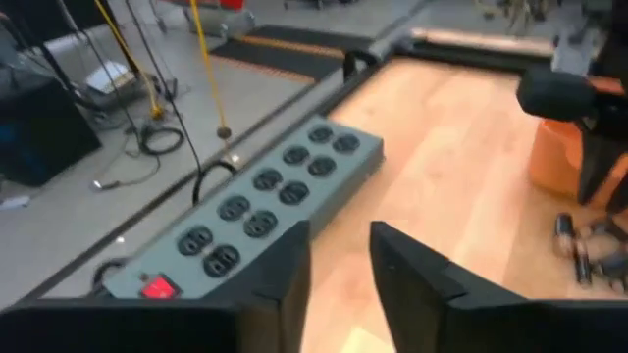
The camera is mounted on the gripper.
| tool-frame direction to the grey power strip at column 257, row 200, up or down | down |
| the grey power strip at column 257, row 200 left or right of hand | left |
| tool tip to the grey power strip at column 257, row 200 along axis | 21.4 cm |
